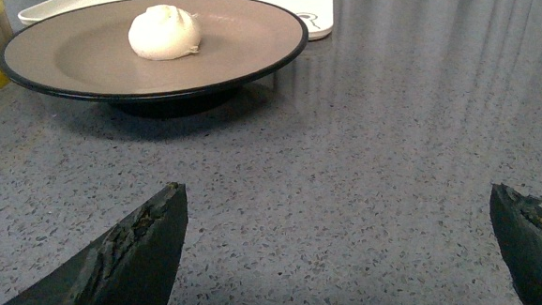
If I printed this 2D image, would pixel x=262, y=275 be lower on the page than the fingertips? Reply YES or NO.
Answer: YES
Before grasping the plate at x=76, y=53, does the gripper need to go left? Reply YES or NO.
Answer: YES
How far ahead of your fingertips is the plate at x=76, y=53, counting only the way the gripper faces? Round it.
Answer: ~8 in
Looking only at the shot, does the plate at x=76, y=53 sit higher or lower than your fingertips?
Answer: higher
